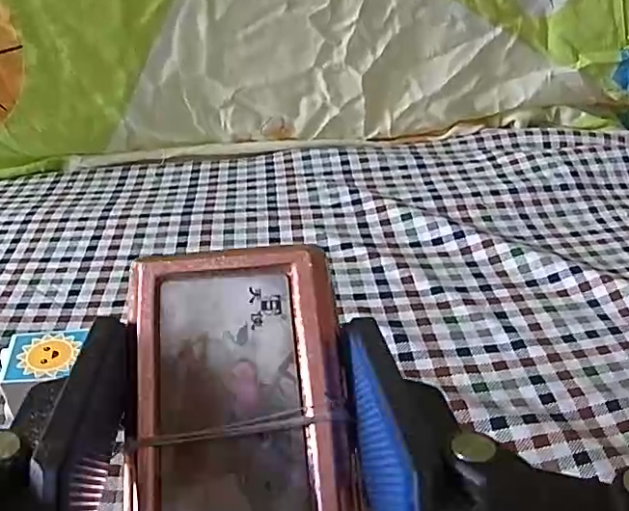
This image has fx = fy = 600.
Which is nearest the camera out of the copper-framed rectangular case seen at (239, 422) and the spot at (219, 175)? Tell me briefly.
Going with the copper-framed rectangular case seen at (239, 422).
Which is closest to the camera between the spot at (554, 408) and the spot at (389, 89)? Answer in a sentence.
The spot at (554, 408) is closer to the camera.
How much distance separates the camera from the spot at (269, 74)? Tell me briefly.
Close to 42.5 cm.
